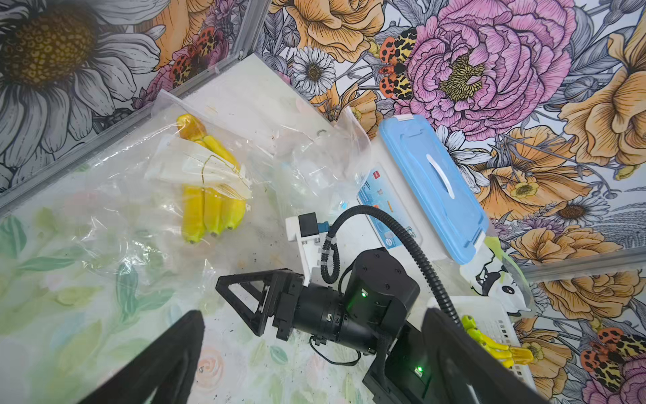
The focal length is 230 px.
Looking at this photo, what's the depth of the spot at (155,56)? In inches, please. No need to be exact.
15 inches.

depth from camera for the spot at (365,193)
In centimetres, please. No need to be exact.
60 centimetres.

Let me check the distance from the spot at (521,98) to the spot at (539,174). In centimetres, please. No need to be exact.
23 centimetres.

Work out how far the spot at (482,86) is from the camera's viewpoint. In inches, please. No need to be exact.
22 inches.

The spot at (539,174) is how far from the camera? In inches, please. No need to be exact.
25 inches.

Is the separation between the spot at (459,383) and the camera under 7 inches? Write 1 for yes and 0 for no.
1

